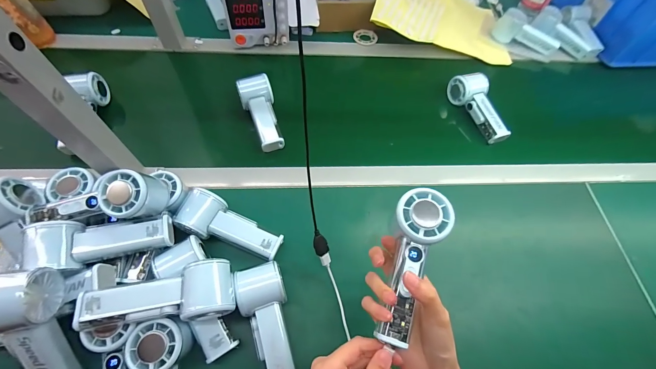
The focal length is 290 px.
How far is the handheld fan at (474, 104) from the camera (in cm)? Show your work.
Edges: (462, 74), (491, 144)
True span ≈ 14.9 cm
Span in pixels = √((491 − 462)² + (144 − 74)²) = 76 px
Distance from the camera = focal length × true span / span in pixels = 290 × 14.9 / 76 = 56.9 cm
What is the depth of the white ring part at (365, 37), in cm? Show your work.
Edges: (352, 35), (378, 39)
True span ≈ 6.1 cm
Span in pixels = √((378 − 352)² + (39 − 35)²) = 26 px
Distance from the camera = focal length × true span / span in pixels = 290 × 6.1 / 26 = 68.0 cm
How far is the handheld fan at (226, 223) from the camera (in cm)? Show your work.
Edges: (182, 203), (277, 250)
True span ≈ 15.2 cm
Span in pixels = √((277 − 182)² + (250 − 203)²) = 106 px
Distance from the camera = focal length × true span / span in pixels = 290 × 15.2 / 106 = 41.6 cm
